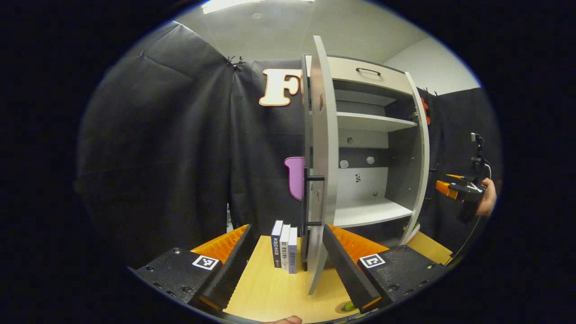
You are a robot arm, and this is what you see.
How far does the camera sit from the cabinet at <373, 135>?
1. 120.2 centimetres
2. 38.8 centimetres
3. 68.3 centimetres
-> 3.
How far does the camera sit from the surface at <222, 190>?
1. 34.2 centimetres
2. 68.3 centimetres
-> 2.
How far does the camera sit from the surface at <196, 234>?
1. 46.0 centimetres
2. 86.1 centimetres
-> 1.
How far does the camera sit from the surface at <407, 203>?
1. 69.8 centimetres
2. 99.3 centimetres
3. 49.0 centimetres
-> 3.
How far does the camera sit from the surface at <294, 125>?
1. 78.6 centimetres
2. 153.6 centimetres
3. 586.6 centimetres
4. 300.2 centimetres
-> 1.
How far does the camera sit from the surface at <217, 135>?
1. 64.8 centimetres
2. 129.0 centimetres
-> 1.
